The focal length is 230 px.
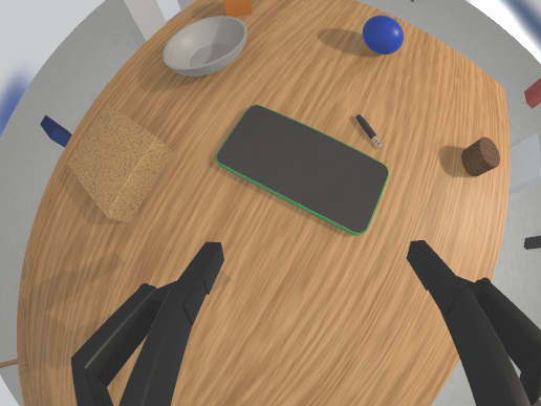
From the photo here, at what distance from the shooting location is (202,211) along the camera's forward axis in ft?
0.688

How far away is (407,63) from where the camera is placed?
0.233m

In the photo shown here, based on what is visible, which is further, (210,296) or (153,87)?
(153,87)

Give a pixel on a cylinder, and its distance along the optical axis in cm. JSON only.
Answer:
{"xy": [480, 156], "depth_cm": 16.6}

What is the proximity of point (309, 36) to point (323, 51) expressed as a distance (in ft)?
0.127

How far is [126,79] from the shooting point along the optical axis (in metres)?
0.261

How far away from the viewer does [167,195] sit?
0.708 feet

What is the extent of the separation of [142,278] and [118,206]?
7.6 centimetres

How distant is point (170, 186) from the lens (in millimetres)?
218

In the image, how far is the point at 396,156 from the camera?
207 mm

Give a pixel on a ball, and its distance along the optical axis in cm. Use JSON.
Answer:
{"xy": [383, 35], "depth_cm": 19.5}

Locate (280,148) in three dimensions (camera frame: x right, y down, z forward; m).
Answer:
(0.009, -0.051, 0.208)

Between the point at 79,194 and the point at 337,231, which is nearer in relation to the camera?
the point at 337,231

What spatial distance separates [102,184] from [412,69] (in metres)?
0.398

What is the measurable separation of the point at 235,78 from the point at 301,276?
228mm

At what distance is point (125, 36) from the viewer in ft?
5.238

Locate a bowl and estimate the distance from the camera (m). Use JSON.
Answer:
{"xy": [206, 45], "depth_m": 0.254}

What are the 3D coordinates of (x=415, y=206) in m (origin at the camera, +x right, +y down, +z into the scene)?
(0.144, 0.004, 0.195)

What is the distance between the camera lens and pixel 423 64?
0.232 meters

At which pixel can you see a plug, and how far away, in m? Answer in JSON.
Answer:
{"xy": [368, 129], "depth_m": 0.207}

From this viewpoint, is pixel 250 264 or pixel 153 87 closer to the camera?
pixel 250 264

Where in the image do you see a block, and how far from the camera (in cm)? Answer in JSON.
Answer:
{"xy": [237, 1], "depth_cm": 24.3}

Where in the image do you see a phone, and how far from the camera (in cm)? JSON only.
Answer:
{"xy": [305, 168], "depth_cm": 20.2}
